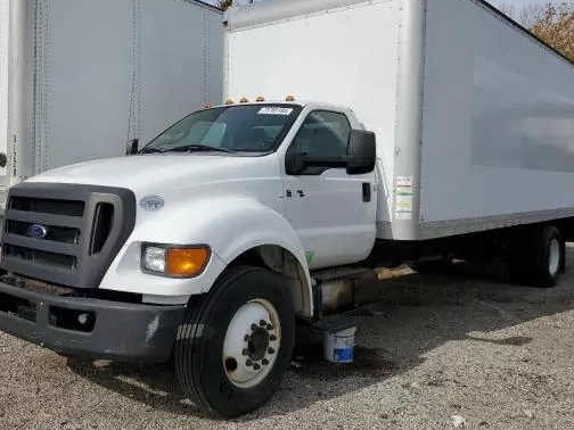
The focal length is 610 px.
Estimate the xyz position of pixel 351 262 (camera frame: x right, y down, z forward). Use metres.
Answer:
(0.56, 0.41, 5.31)

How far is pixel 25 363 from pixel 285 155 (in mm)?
2576

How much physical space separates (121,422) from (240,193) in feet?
5.31

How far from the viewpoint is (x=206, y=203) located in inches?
152

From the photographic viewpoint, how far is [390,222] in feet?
17.5

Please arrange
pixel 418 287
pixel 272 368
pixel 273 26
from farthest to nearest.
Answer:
pixel 418 287, pixel 273 26, pixel 272 368

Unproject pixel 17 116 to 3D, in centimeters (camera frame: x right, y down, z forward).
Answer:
(-317, -116, 711)

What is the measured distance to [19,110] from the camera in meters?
7.10

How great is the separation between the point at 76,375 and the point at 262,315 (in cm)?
157

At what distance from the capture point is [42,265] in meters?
3.80

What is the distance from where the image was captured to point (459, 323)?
6602 mm

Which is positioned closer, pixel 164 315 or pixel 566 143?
pixel 164 315

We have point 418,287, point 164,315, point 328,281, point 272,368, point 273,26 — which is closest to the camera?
point 164,315

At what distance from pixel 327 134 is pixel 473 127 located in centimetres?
203

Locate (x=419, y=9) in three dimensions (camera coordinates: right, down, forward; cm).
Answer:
(114, -177, 518)

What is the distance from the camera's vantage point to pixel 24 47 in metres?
7.11

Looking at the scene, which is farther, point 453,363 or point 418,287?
point 418,287

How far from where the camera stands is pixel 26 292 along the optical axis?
3.70 metres

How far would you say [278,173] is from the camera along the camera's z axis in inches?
175

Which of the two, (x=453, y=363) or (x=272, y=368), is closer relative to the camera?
(x=272, y=368)

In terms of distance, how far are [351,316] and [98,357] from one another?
258 cm

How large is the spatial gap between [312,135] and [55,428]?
2.77 m

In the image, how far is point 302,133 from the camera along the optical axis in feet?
15.7
